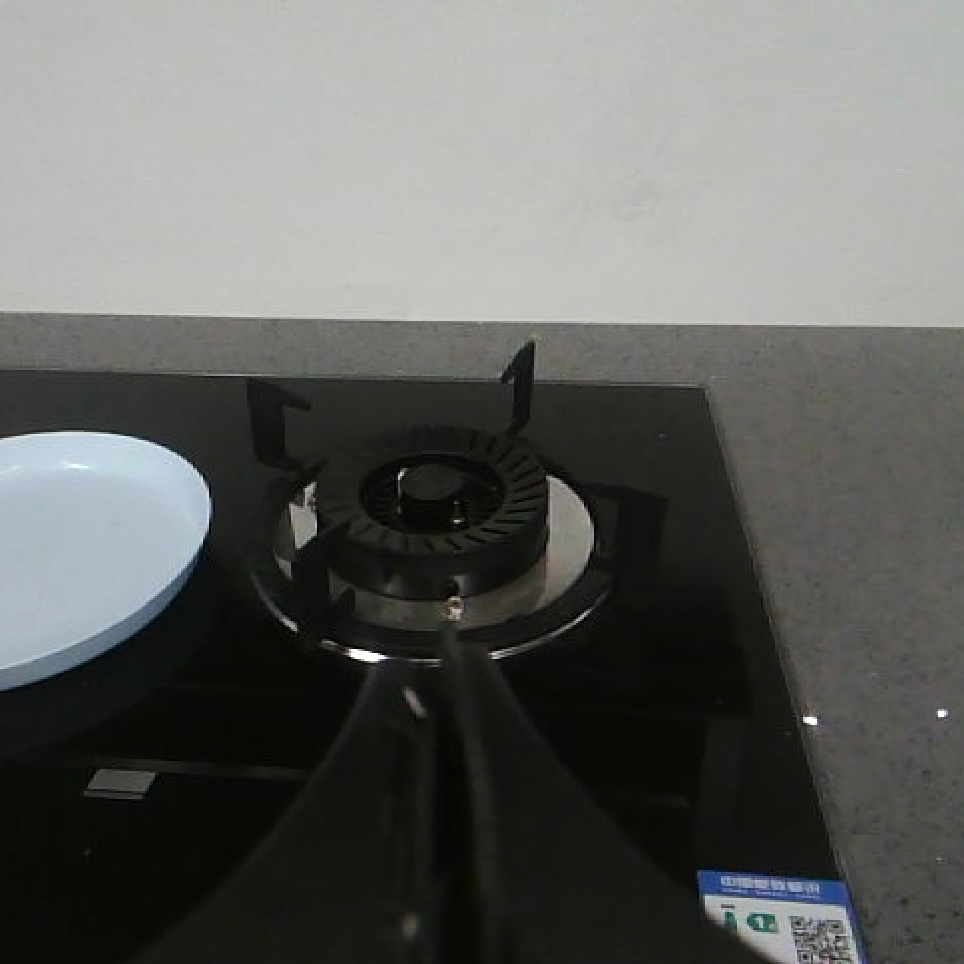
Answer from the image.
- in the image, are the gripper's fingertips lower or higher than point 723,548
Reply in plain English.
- In the image, the gripper's fingertips appear lower than point 723,548.
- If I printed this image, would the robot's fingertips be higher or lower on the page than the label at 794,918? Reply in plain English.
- The robot's fingertips are higher in the image.
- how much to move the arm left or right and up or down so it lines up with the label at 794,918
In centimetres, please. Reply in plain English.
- Aiming the tool tip at the label at 794,918 without moving forward requires 11.2 centimeters right and 16.8 centimeters down.
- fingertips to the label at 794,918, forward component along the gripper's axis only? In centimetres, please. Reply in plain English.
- To be level with the label at 794,918, the gripper must still advance 13.9 centimeters.
